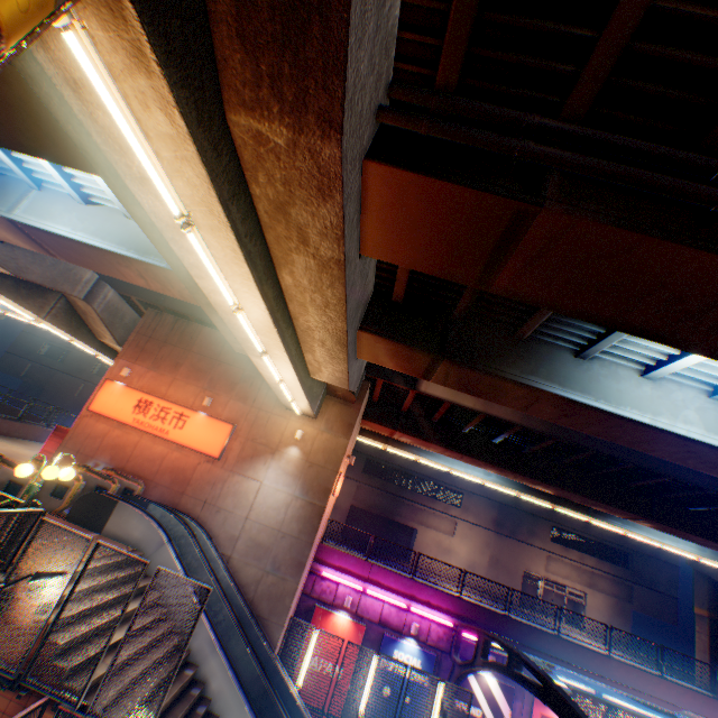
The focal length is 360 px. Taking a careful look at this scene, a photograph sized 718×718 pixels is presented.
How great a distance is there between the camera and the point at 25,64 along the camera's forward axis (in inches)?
175

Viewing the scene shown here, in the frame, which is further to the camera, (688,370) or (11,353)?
(11,353)

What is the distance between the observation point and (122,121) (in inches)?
147

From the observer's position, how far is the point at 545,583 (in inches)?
1500

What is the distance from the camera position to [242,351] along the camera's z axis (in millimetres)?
12906

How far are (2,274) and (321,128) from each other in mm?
18330

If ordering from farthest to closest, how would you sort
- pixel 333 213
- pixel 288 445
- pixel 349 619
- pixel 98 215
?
pixel 349 619 → pixel 288 445 → pixel 98 215 → pixel 333 213

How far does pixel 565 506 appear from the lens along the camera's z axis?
944 inches

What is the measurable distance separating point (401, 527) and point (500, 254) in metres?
39.6

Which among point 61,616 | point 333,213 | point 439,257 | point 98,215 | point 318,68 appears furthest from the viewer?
point 98,215

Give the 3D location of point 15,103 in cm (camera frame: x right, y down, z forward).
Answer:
(-615, -457, 642)

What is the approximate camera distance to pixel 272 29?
3375mm

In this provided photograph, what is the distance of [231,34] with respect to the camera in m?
3.51

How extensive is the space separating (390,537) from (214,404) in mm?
30113

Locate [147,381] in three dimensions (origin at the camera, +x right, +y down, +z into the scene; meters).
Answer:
(-10.22, 1.11, 17.34)

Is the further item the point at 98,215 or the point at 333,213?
the point at 98,215

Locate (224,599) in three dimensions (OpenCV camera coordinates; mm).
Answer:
(-4510, 8096, 12078)

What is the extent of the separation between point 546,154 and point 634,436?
921cm

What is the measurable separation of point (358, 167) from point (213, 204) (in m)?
1.98

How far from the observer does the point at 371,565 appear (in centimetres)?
1841

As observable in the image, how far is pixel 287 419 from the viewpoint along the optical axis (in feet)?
55.2

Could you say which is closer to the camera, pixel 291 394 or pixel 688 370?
pixel 688 370

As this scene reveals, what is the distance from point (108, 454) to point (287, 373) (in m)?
11.1
